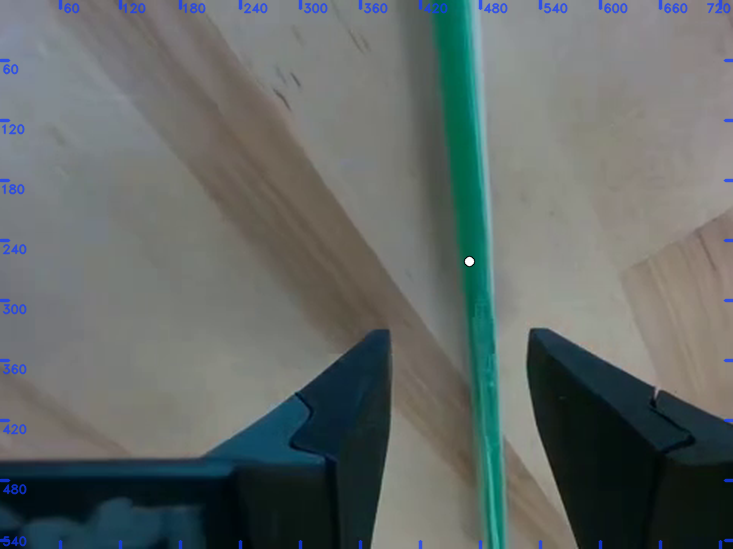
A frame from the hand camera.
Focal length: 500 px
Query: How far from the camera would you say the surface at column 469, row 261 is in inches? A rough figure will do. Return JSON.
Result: {"result_in": 4}
